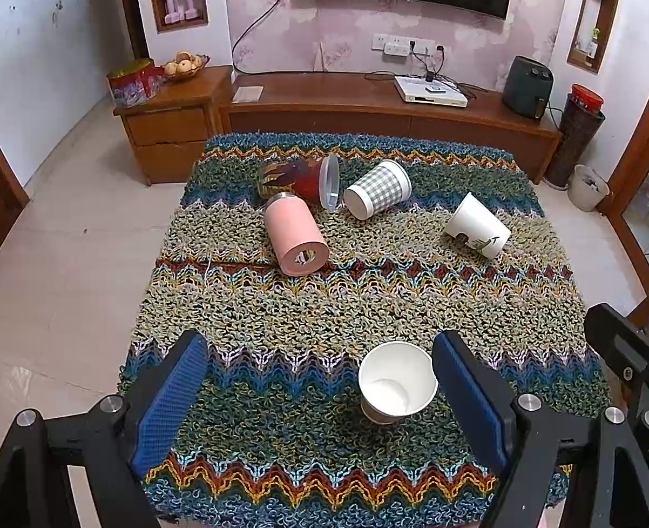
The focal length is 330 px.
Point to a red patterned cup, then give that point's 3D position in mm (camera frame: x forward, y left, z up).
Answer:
(302,180), at (465, 31, 120)

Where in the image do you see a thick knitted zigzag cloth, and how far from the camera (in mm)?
(316, 318), 404 mm

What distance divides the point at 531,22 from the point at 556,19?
0.625ft

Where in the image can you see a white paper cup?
(398,383)

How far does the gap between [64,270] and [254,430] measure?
1.438 metres

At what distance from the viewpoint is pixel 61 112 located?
169.1cm

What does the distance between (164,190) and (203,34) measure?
0.815 meters

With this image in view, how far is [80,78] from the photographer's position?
1771 mm

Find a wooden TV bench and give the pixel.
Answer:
(370, 107)

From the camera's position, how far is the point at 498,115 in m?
1.380

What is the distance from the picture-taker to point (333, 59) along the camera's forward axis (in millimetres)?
1506

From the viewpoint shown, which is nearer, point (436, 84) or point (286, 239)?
point (286, 239)

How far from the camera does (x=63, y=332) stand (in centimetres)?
102.9

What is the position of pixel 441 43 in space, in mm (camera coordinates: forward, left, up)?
(1391, -629, 1149)

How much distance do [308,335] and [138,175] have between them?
164.2 centimetres

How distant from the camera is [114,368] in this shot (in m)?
0.977

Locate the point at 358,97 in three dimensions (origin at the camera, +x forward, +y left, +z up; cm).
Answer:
(137.6, -15.8, 75.5)

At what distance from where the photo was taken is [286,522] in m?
0.259

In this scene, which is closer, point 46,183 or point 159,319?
point 159,319

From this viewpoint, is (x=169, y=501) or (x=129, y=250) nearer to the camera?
(x=169, y=501)

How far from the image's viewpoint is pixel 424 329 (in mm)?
396

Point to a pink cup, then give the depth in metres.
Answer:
(294,236), 0.399 metres

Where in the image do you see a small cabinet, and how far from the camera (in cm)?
[170, 123], 124.5 cm
